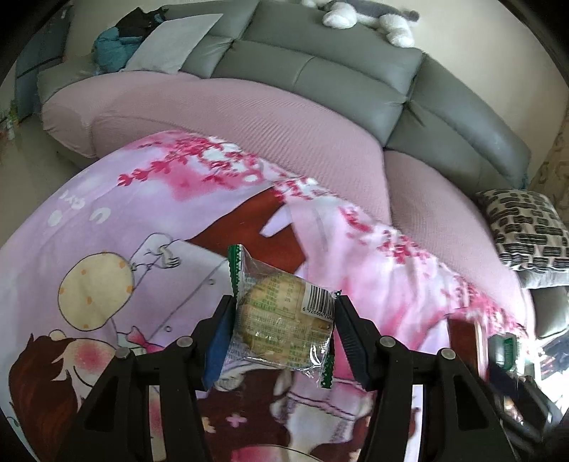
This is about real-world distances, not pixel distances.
The distance of the point at (427, 215) from the point at (127, 281) is about 47.2 cm.
The 3D distance between the point at (310, 278) and the point at (234, 337) comes to 8.7 cm.
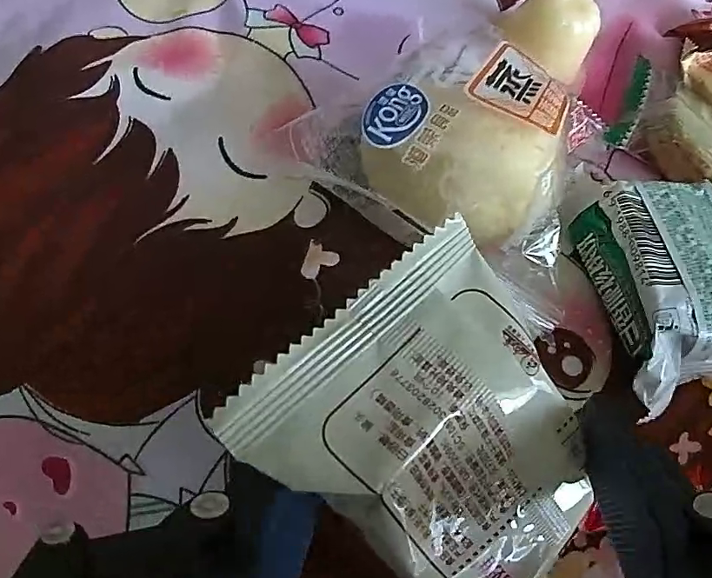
The distance of the point at (315, 345) from the point at (446, 184) is about 4.9 cm.
The 3D distance between the point at (66, 36) and the point at (702, 16) comes to 32.9 cm.
